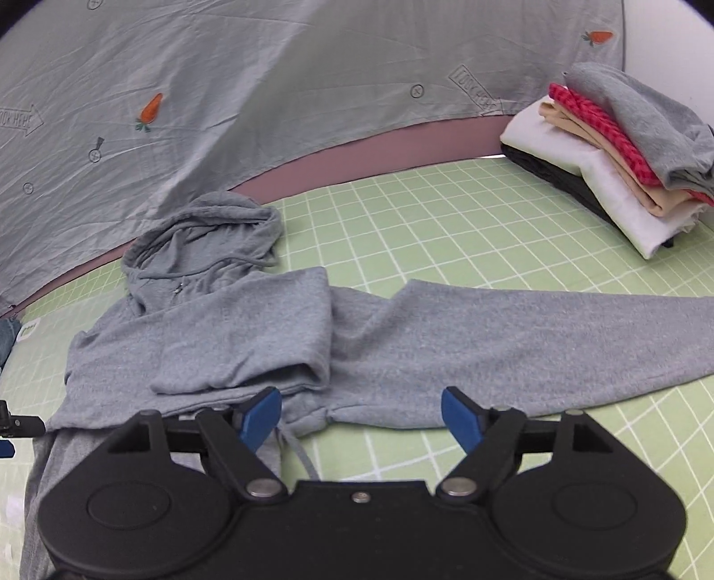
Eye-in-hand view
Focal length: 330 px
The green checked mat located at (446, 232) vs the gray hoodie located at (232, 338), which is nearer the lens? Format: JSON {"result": "gray hoodie"}
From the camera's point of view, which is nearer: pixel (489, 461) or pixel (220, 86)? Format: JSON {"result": "pixel (489, 461)"}
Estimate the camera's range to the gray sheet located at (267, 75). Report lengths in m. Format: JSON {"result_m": 0.386}
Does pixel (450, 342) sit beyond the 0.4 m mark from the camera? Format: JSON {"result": false}
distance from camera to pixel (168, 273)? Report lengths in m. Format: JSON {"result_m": 0.380}
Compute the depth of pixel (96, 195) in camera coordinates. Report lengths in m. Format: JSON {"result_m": 0.443}
